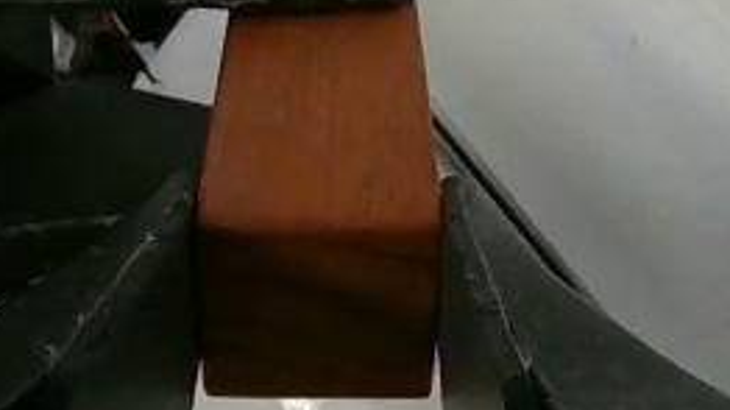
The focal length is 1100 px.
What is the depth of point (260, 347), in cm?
13.4
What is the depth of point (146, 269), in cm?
10.7
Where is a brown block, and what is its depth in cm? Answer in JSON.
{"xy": [319, 193], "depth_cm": 12.9}
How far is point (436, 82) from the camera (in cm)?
44.3
